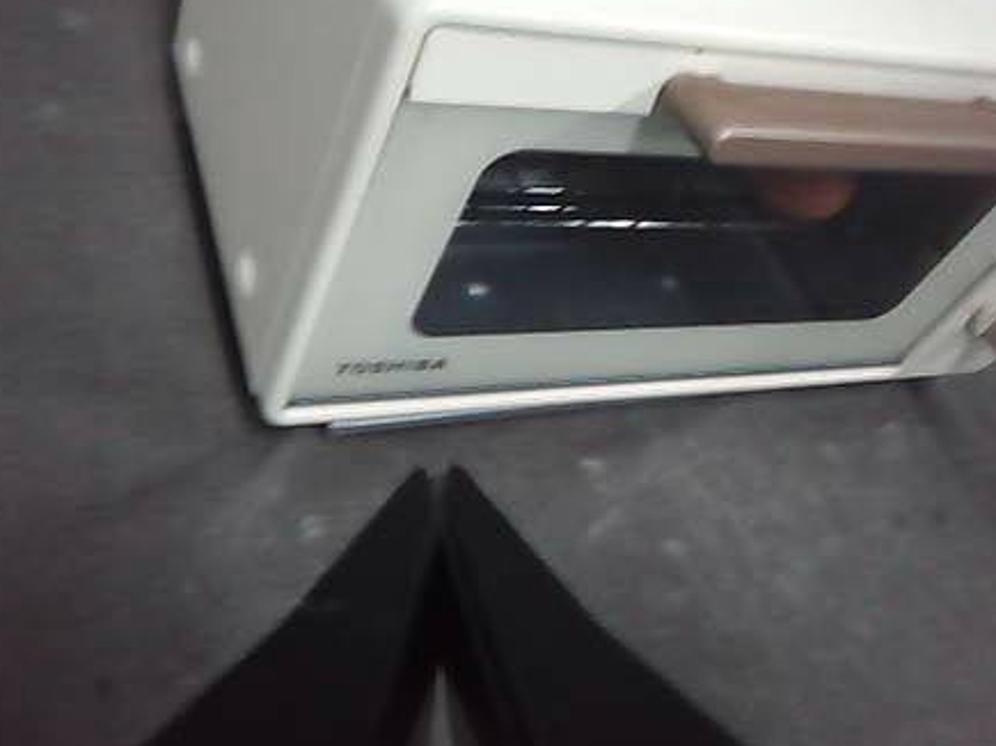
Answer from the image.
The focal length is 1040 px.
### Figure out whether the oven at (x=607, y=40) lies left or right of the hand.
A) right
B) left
A

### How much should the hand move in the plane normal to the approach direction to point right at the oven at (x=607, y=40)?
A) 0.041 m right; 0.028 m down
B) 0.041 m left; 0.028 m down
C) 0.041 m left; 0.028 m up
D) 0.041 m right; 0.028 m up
D

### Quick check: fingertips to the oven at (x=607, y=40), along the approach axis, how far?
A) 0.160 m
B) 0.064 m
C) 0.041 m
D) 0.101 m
A

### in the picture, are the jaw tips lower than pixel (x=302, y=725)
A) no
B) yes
A

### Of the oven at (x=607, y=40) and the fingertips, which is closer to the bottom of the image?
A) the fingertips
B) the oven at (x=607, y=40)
A

